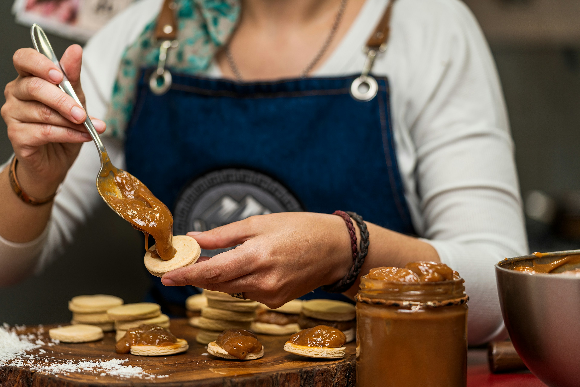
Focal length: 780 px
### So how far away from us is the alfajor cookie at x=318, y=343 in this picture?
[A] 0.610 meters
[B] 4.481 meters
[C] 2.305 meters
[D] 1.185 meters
[A] 0.610 meters

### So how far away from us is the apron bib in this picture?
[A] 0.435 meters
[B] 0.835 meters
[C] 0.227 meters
[B] 0.835 meters

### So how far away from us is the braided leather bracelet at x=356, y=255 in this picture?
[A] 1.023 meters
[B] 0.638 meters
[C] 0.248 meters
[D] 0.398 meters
[B] 0.638 meters

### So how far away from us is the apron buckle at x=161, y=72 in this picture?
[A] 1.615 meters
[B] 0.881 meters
[B] 0.881 meters

